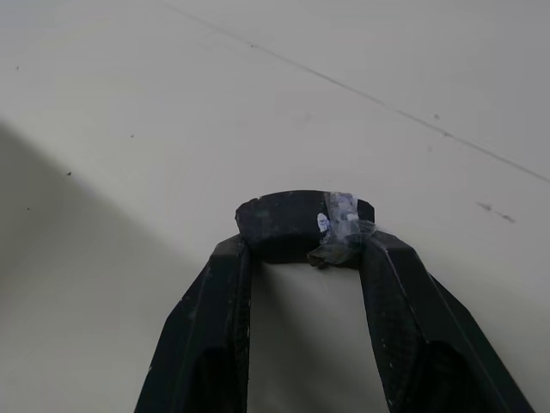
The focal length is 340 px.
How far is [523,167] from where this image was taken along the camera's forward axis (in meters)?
0.118

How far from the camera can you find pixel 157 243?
4.36 inches

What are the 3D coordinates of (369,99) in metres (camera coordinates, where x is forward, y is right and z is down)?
(0.140, 0.041, -0.044)

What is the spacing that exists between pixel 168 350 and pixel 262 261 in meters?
0.044

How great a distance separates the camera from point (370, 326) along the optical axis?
0.268 ft

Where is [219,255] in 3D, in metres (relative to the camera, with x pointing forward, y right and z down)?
(0.079, -0.012, 0.012)

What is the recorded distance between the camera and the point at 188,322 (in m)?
0.064

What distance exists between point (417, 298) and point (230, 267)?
39 millimetres

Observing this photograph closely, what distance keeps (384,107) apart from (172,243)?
0.321ft

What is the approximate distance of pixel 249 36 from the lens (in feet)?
0.556

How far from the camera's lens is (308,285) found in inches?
3.90

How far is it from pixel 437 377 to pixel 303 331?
3.9 cm

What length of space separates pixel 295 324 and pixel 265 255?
0.070 ft

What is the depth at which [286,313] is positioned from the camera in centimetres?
9.6

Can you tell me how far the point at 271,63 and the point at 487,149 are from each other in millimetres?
98

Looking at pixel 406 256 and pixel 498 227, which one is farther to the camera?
pixel 498 227

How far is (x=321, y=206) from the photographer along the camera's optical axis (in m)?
0.090

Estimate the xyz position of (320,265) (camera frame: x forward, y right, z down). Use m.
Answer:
(0.101, 0.015, 0.018)

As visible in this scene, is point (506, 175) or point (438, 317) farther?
point (506, 175)

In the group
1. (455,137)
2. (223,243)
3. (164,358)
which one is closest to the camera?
(164,358)

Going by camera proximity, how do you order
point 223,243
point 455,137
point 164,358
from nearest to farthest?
point 164,358 < point 223,243 < point 455,137

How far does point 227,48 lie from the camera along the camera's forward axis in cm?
16.6
